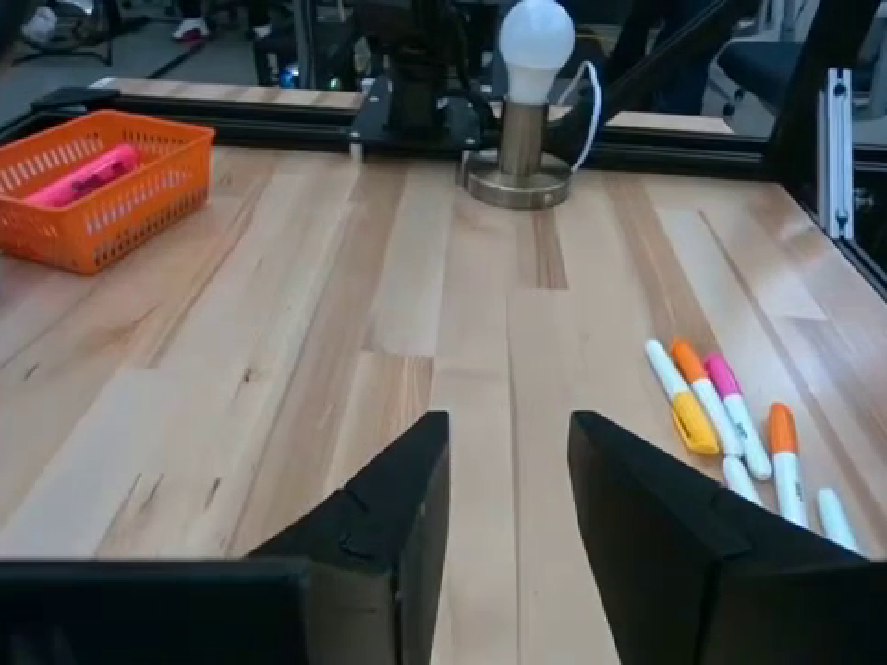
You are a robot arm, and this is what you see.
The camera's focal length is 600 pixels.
How much left-right adjustment before the fingers are lined up with the orange bin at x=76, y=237 in inches?
10.1 inches to the left
How far is the pink-capped marker at x=721, y=375 displaced sideways from the gripper fingers in inches?
5.4 inches to the right
Going 3.8 inches along the direction the fingers point: short of the pink-capped marker at x=721, y=375 still? (Y/N)
Y
Would the orange bin remain out ahead of the end effector after it moves 20 inches forward? (Y/N)
N
